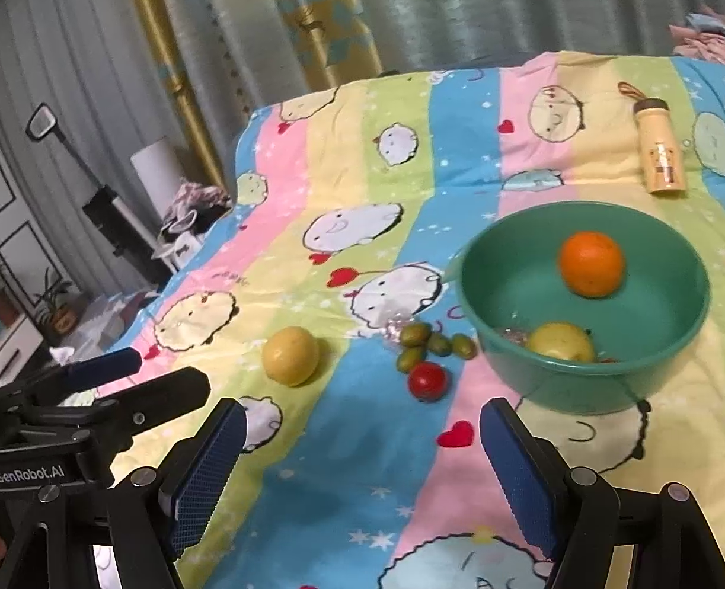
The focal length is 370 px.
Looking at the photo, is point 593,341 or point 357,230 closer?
point 593,341

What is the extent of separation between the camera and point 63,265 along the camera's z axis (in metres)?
1.877

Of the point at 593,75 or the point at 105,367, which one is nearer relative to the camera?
the point at 105,367

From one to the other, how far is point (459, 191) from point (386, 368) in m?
0.374

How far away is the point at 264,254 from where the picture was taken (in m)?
0.594

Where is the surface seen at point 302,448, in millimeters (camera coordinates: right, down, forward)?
(-50, 128, 283)

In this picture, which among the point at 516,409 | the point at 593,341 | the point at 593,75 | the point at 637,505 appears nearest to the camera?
the point at 637,505

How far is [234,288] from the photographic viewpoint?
0.536 m

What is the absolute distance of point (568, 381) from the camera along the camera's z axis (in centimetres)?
19.0

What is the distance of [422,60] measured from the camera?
0.835m

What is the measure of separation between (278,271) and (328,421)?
0.289m

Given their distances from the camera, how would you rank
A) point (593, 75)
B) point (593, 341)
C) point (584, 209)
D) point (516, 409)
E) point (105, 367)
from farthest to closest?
point (593, 75) → point (584, 209) → point (593, 341) → point (516, 409) → point (105, 367)

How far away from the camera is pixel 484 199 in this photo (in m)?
0.523

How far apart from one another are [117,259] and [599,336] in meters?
2.090

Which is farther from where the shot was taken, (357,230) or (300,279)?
(357,230)

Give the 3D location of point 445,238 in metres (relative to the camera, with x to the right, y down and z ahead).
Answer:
(0.108, -0.073, 0.467)

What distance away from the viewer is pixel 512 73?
0.496m

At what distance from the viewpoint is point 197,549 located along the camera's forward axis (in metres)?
0.217

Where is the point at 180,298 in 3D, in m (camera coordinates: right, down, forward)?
(-0.304, 0.005, 0.559)

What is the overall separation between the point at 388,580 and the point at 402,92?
67.6cm

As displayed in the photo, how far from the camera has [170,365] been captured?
434mm

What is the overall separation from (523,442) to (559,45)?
1.085 m

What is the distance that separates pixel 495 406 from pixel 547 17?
1070 millimetres
